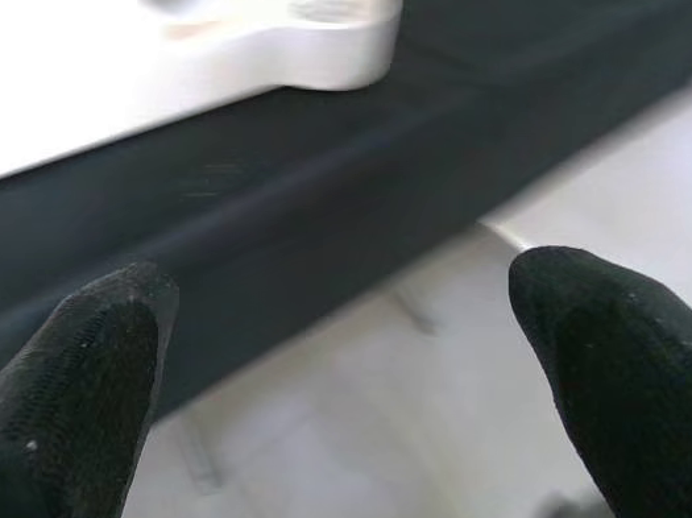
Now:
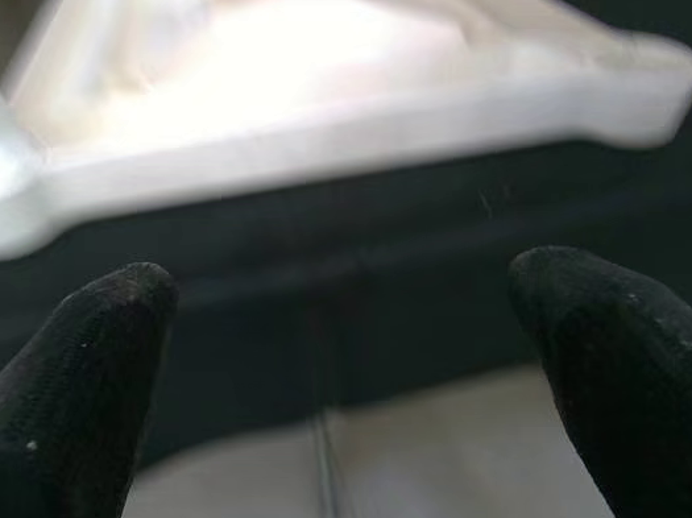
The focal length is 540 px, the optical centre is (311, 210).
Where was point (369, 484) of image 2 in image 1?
[216, 425]
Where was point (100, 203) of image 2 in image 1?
out of view
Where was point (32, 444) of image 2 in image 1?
on the gripper
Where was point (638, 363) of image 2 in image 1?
on the gripper
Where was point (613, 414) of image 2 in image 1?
on the gripper
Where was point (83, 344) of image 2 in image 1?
on the gripper
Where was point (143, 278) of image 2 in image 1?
on the gripper
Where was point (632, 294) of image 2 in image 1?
on the gripper
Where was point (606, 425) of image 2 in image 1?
on the gripper
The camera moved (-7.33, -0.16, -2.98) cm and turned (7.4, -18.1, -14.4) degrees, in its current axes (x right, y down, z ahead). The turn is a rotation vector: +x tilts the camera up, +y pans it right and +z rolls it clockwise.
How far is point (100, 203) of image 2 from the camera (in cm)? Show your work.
Match in image 1: out of view, so can't triangulate
Depth ≈ 23.7 cm
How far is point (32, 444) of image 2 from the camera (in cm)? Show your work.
Match in image 1: it moves with the camera, so can't triangulate
Depth ≈ 5.8 cm
